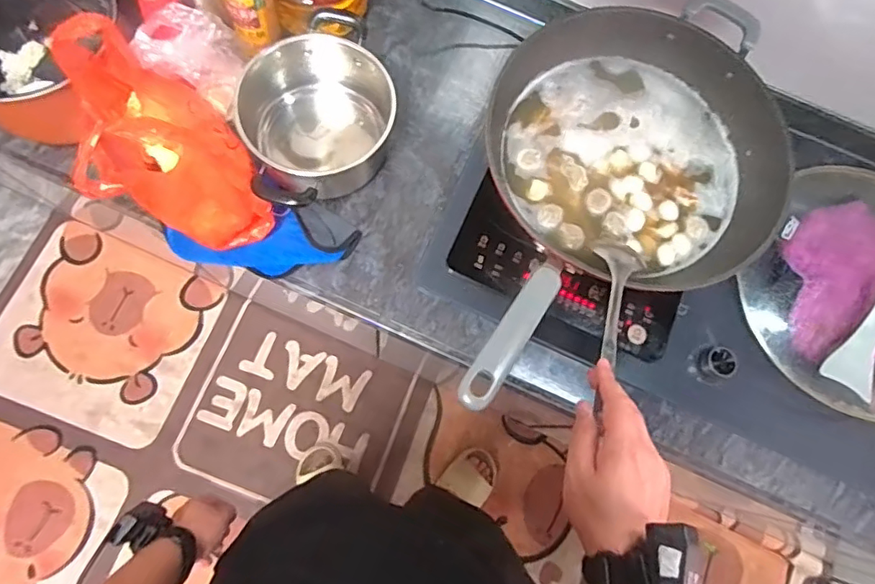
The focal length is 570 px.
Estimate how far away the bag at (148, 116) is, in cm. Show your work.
Endpoints: (49, 40), (272, 230)
Actual size ≈ 36.1 cm
Apparent size = sqrt((272 - 49)^2 + (230 - 40)^2) = 293 px
Depth = focal length * actual size / apparent size = 570 * 36.1 / 293 = 70.2 cm
